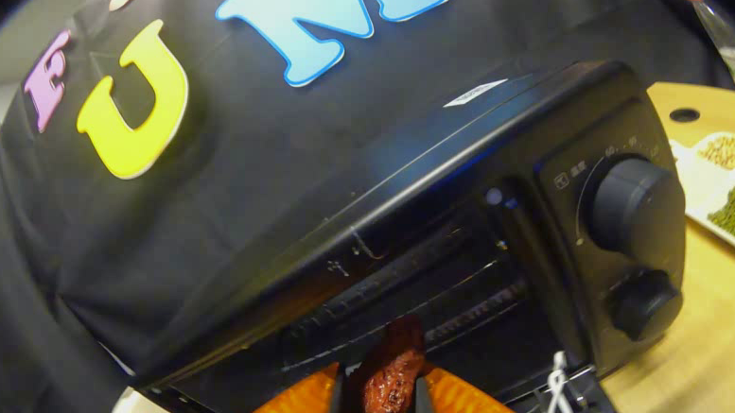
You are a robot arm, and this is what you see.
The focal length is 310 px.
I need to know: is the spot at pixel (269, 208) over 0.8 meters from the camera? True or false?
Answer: False
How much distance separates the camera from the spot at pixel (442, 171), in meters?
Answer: The camera is 0.080 meters from the spot at pixel (442, 171).
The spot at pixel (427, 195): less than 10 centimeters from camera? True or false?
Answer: True
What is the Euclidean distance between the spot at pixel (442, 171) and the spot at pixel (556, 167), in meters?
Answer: It's about 0.035 meters.
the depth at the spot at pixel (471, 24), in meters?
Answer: About 0.389 meters.
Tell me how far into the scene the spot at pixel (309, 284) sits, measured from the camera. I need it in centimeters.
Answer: Maybe 9.3 centimeters.
